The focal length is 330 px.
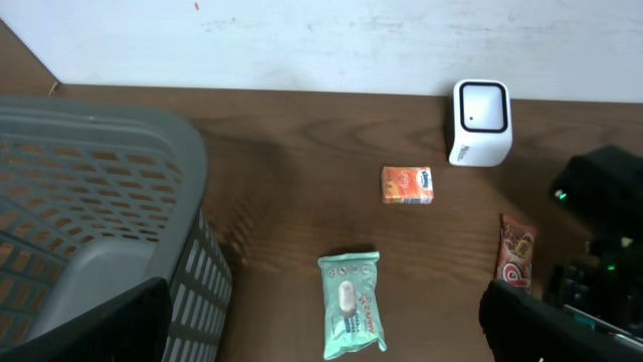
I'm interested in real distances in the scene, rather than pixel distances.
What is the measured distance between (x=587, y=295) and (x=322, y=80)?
19.76 inches

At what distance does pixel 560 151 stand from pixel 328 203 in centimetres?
41.4

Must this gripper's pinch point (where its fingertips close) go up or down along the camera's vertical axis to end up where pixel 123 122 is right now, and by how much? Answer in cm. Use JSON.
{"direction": "up", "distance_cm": 7.9}

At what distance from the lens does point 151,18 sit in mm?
533

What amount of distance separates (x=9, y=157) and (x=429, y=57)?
1.900ft

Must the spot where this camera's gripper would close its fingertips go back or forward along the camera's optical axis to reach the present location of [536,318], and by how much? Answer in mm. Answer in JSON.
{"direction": "back", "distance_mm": 22}

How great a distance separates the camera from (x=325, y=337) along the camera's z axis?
1.381 feet

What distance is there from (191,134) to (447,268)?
1.271 feet

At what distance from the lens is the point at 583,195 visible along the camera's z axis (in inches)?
11.29

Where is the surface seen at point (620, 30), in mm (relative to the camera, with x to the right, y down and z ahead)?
(454, -231, 495)

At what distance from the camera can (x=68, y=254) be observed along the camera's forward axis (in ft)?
1.485

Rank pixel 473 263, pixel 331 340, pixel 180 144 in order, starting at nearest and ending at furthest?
1. pixel 180 144
2. pixel 331 340
3. pixel 473 263

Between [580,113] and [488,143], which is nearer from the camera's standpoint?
[488,143]

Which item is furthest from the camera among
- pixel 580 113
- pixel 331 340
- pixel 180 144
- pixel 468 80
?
pixel 580 113

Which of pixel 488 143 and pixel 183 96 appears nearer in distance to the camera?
pixel 488 143

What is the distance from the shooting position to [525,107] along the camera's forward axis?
0.611m

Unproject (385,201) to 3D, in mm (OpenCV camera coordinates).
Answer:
(97, 31, 513)

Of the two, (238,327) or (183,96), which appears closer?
(238,327)

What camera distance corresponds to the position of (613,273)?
0.962 feet

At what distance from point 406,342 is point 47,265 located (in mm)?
478

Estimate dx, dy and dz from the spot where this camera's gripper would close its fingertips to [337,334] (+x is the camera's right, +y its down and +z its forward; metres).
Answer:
(0.018, 0.153, 0.303)

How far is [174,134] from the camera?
237 mm

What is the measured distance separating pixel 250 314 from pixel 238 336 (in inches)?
1.19

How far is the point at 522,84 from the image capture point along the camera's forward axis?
23.42 inches

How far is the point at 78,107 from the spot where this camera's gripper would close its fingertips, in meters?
0.264

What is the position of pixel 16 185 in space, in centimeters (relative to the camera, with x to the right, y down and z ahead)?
(-32.9, 0.4, 34.7)

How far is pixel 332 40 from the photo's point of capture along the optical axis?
0.544 m
